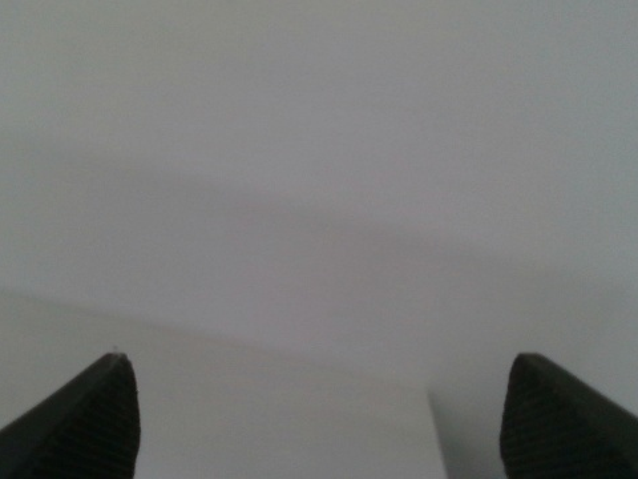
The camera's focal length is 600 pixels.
Depth of point x=289, y=240 minus depth of point x=576, y=438? Answer in a sentence. Along the viewing axis, point x=289, y=240 lies beyond point x=576, y=438 by 19.0 inches.
What depth does the camera see point x=461, y=253 at? Tell me briefly. In camera coordinates, point x=461, y=253 has a depth of 23.0 inches.
For this image, determine the depth of point x=468, y=438. Tell me briefly. Along the camera's viewing axis, point x=468, y=438 is 27.4 inches out.
Next: depth of point x=314, y=382 minus depth of point x=104, y=382. Answer in a sentence. With point x=104, y=382 set to zero depth, point x=314, y=382 sits at 20.4 inches.
Give the depth of point x=158, y=294 relative to the camera. Tell me briefly. The distance between the lens and point x=158, y=294 is 23.8 inches.
Next, the distance between point x=461, y=253 and point x=314, y=382. Answer in a sentence. The direct distance between point x=461, y=253 and point x=314, y=382 works out to 7.8 inches.
Now find how far point x=158, y=294 is from point x=289, y=240. Tell me briefly. Going straight from point x=289, y=240 to point x=158, y=294 covers 5.8 inches.
What's the 3D distance point x=104, y=382 to point x=576, y=438? Tell me briefly. The 3D distance between point x=104, y=382 and point x=576, y=438 comes to 3.0 inches.
